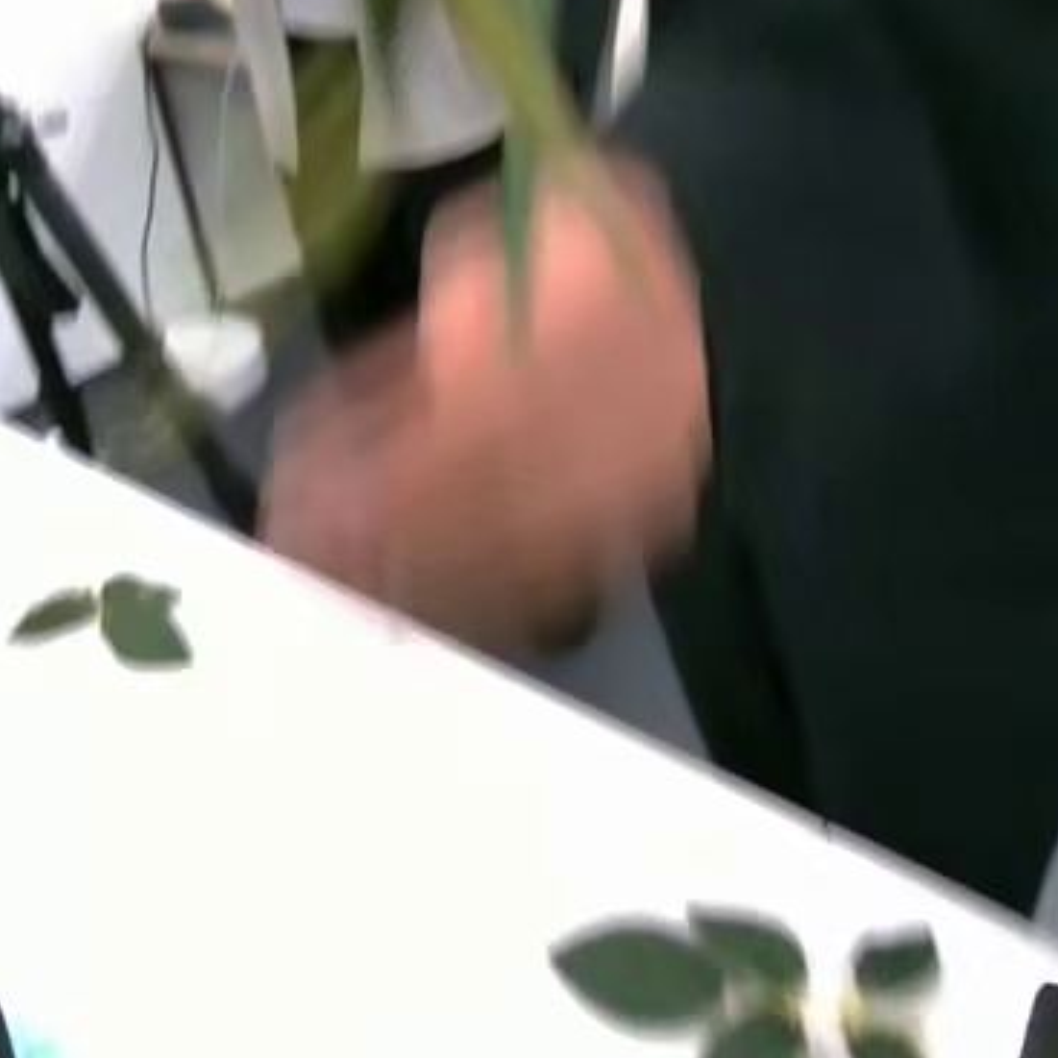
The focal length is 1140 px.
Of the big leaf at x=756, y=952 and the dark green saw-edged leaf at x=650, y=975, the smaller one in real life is the big leaf.
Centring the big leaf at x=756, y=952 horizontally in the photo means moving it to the left.
